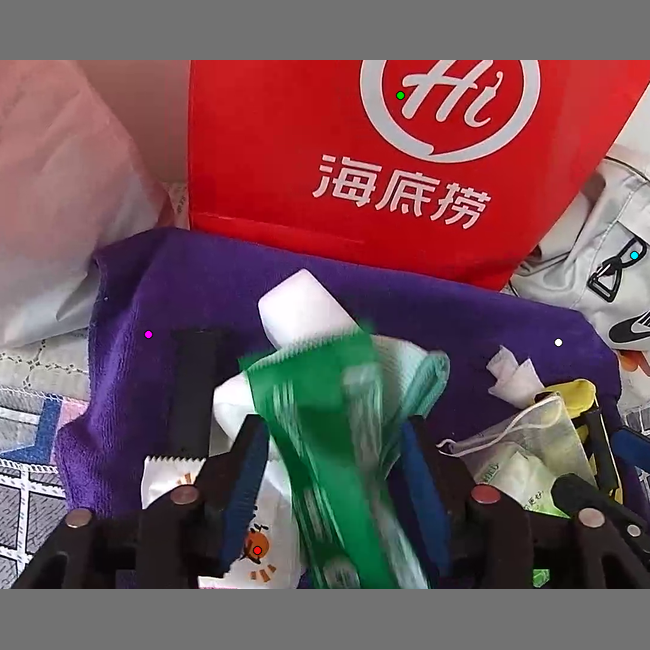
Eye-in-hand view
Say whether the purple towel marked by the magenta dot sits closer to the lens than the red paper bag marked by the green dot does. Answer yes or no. no
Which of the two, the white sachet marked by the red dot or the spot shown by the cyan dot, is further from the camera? spot shown by the cyan dot
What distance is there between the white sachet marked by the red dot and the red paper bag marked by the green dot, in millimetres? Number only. 193
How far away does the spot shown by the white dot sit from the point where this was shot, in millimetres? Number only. 252
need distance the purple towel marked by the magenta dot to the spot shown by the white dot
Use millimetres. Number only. 285
